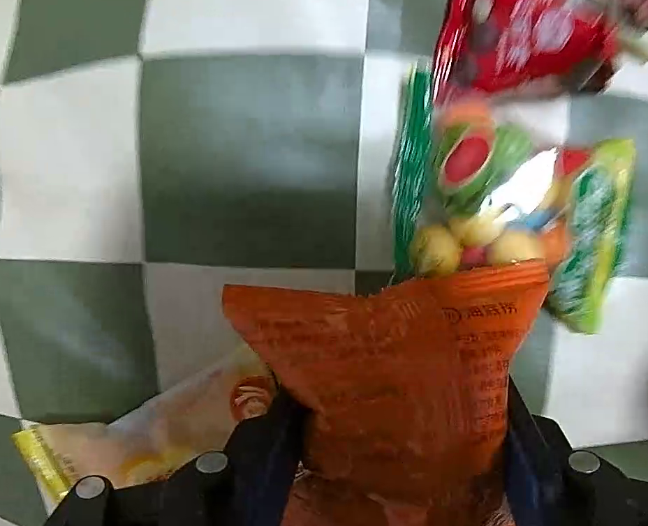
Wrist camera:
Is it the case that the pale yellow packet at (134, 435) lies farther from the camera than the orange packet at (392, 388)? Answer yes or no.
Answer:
yes
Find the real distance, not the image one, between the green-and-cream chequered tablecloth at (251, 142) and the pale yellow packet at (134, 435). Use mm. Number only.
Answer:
121
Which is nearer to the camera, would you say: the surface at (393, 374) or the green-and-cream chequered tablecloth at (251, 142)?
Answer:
surface at (393, 374)
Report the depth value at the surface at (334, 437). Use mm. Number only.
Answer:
86
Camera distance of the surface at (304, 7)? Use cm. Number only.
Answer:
12.8
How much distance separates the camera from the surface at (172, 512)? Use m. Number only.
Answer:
0.060
